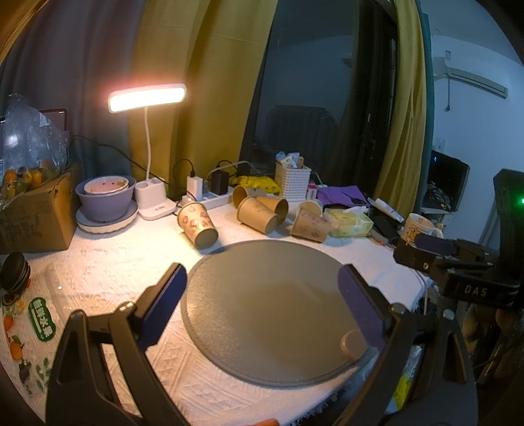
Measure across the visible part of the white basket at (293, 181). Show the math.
True size ≈ 11.4 cm
Opposite edges: (275, 181), (308, 185)
Apparent size = √((308 − 275)² + (185 − 181)²) = 33 px
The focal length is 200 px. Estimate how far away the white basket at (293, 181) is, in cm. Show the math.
Depth = focal length × true size / apparent size = 200 × 11.4 / 33 = 69.1 cm
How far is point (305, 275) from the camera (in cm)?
35.2
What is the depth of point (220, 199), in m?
0.582
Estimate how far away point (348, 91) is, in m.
0.993
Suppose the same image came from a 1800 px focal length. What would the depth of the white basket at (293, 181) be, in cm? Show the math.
Depth = focal length × true size / apparent size = 1800 × 11.4 / 33 = 621.8 cm
